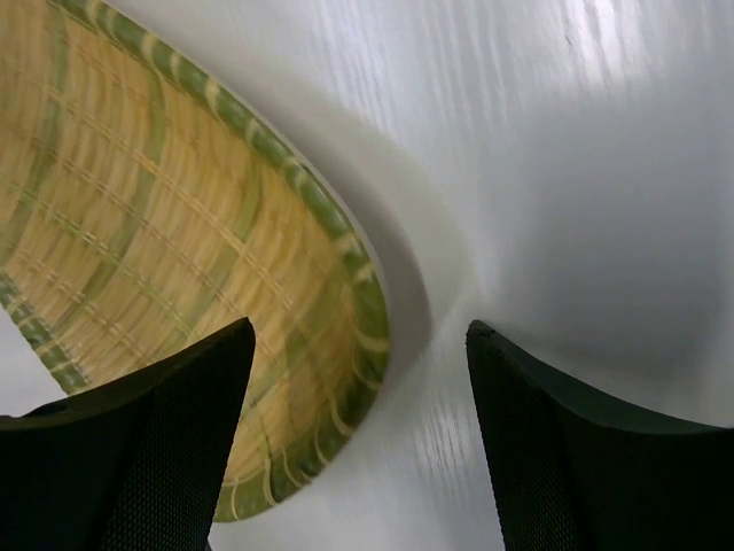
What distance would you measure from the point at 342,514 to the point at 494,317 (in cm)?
11.7

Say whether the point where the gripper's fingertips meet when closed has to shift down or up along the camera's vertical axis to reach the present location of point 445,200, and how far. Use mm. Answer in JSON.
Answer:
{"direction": "up", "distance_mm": 41}

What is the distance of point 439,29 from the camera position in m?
0.123

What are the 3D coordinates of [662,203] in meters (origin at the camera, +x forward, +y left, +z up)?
(0.114, -0.073, 0.017)

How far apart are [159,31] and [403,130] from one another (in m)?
0.099

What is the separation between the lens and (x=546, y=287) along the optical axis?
0.431 feet

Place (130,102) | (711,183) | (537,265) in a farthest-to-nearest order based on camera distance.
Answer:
(130,102), (537,265), (711,183)

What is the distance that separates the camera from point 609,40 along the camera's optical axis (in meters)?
0.108

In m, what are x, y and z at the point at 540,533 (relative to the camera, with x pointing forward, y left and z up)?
(0.083, -0.031, -0.049)

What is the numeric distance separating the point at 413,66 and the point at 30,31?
144mm

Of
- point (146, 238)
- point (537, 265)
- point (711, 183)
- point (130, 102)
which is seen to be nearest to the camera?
point (711, 183)

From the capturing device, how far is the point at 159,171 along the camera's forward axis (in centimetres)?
16.6

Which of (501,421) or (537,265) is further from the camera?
(537,265)

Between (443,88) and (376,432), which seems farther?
(376,432)

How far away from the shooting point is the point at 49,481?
0.194 ft

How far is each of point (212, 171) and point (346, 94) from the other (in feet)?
0.178

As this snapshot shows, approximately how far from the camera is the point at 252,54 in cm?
14.8

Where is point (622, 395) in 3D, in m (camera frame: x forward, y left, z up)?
(0.131, -0.072, -0.036)

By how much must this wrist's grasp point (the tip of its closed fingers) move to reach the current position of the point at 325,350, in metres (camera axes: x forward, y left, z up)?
(0.006, 0.012, -0.008)

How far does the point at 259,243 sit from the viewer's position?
0.159 meters

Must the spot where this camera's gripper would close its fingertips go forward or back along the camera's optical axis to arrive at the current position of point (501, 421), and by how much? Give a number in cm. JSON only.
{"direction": "back", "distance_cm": 4.0}

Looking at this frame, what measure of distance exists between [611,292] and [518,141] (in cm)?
4.9

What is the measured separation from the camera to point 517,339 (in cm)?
13.9

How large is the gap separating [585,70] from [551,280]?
2.21 inches

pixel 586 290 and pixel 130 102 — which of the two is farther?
pixel 130 102

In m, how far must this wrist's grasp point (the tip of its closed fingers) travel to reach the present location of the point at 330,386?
0.022

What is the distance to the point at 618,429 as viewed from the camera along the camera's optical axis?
6.1 centimetres
